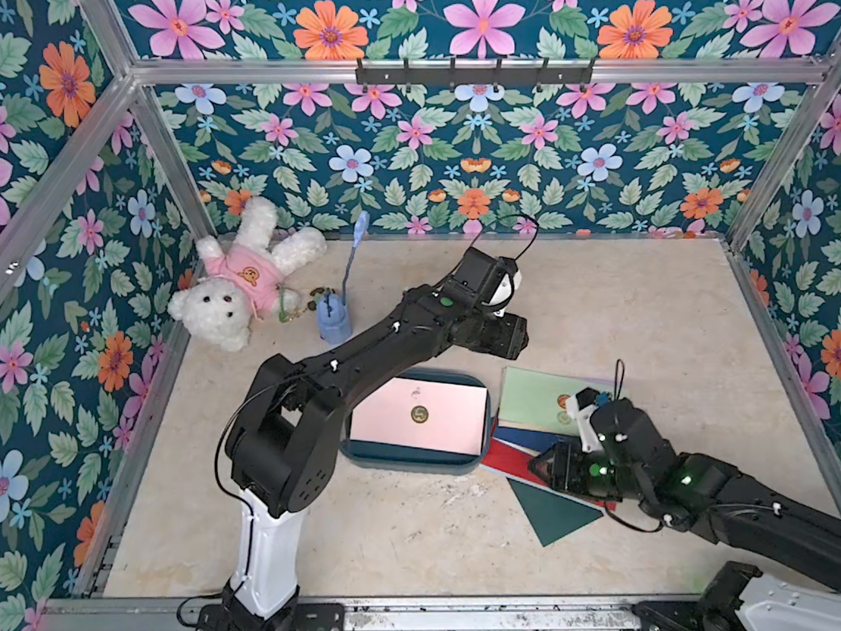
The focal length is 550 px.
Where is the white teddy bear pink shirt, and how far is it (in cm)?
(237, 285), 103.2 cm
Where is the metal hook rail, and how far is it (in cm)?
(406, 76), 93.3 cm
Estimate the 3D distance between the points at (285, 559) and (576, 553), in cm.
43.7
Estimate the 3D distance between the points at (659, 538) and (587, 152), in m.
0.700
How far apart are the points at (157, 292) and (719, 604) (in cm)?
105.1
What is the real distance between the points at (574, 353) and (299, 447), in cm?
66.4
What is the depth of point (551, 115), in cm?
104.1
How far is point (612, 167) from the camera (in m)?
1.126
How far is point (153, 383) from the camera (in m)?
1.060
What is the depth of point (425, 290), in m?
0.693
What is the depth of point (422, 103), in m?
1.014
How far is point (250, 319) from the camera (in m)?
1.054
